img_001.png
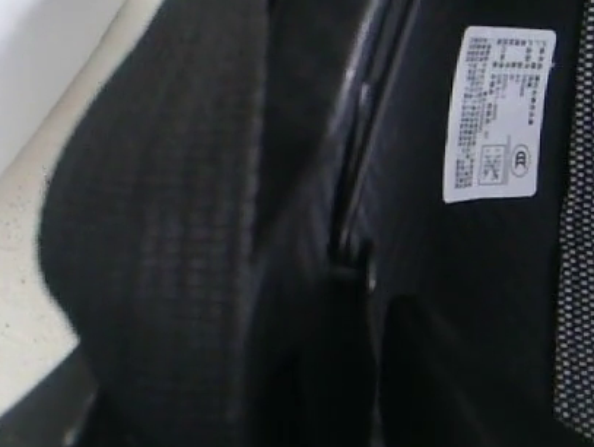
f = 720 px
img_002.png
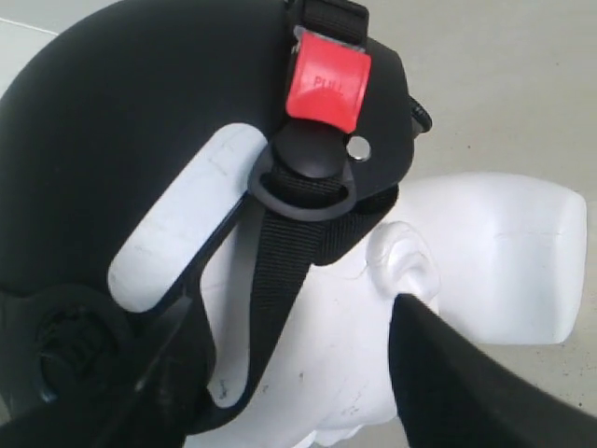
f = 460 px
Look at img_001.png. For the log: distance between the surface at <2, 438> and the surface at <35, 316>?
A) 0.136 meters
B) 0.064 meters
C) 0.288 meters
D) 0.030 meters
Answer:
A)
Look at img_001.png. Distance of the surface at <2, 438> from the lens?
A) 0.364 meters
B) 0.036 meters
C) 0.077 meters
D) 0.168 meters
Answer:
C)
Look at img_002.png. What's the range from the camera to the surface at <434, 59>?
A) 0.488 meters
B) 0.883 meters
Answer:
A)
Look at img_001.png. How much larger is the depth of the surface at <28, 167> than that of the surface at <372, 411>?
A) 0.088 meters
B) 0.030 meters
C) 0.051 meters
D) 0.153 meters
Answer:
A)
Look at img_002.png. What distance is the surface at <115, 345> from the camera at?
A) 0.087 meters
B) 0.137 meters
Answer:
B)
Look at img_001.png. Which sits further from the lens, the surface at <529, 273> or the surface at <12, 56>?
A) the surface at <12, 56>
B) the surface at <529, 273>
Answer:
B)
